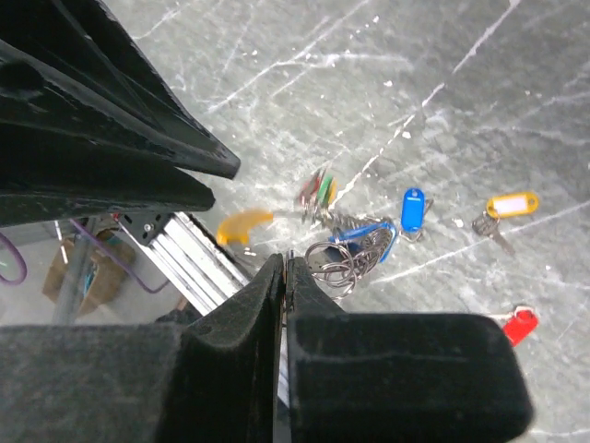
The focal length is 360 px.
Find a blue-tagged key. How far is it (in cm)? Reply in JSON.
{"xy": [412, 208], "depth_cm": 40.0}
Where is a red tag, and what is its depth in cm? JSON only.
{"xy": [523, 323], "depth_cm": 38.5}
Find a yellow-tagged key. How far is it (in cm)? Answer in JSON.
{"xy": [521, 203], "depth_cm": 37.0}
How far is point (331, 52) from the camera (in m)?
0.408
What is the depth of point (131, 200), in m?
0.121
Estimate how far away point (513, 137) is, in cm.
36.7
